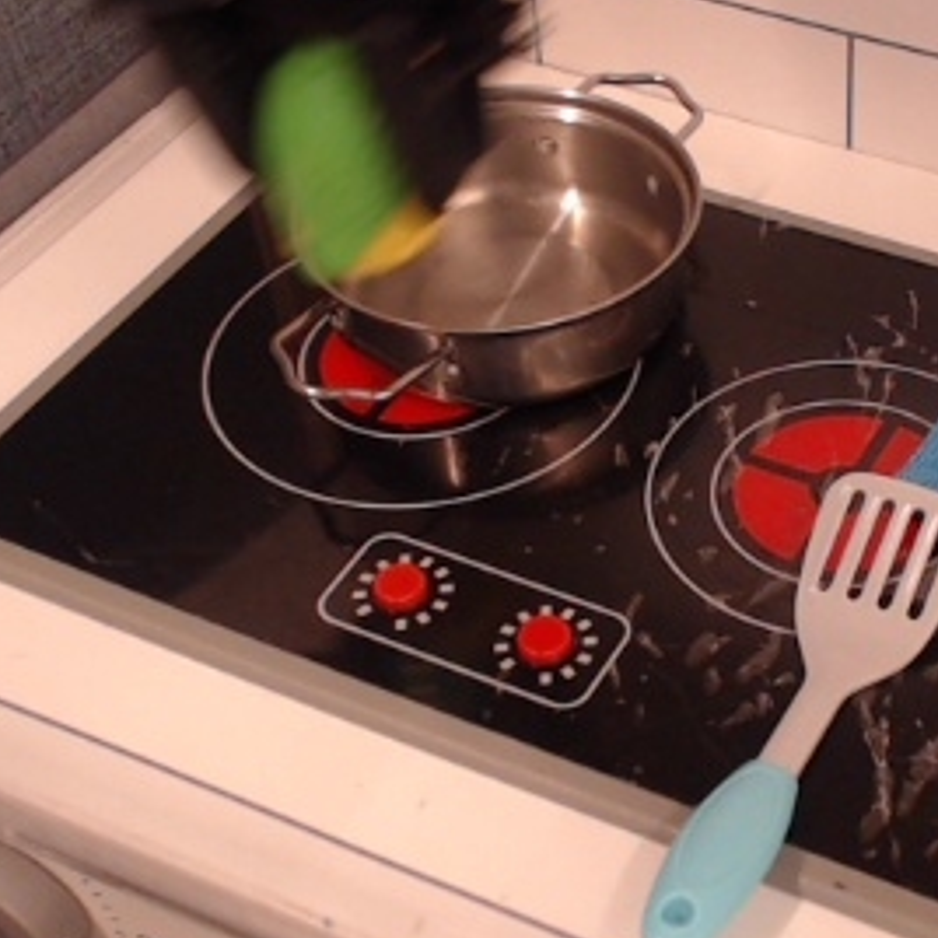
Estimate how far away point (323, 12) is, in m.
0.426
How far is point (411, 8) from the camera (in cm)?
41.2
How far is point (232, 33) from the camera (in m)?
0.444
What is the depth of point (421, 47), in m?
0.413
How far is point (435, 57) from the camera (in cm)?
41.8
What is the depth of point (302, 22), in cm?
43.1
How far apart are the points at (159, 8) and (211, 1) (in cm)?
1.1
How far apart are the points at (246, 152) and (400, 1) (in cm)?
6.4
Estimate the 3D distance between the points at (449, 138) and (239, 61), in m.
0.054
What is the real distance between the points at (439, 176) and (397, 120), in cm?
1.6
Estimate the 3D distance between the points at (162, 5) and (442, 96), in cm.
6.0
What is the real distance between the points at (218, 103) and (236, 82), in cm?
0.6
